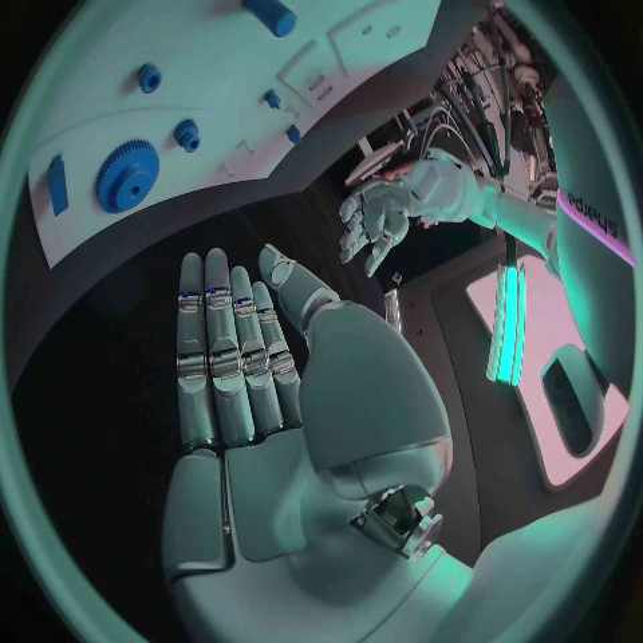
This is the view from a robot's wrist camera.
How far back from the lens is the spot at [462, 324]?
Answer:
The depth is 168.1 cm.
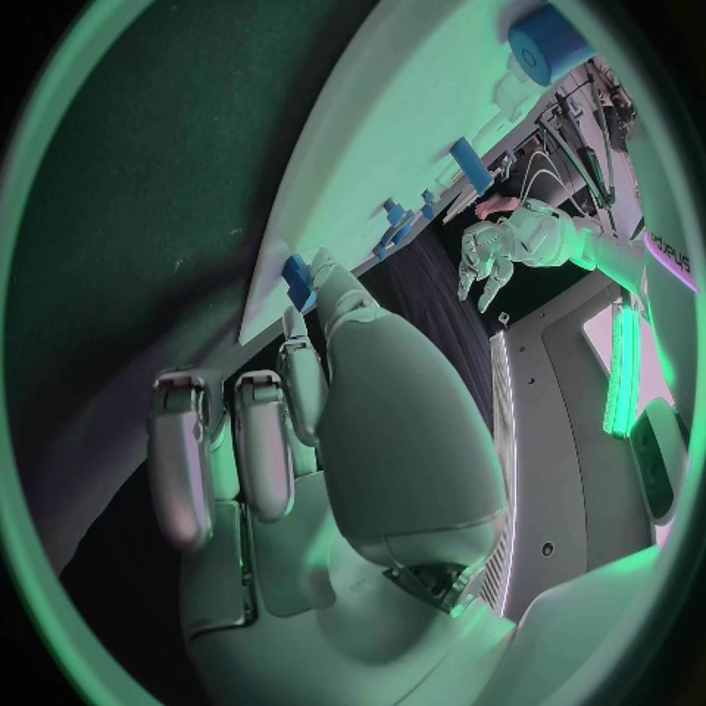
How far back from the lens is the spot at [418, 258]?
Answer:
The depth is 152.4 cm.
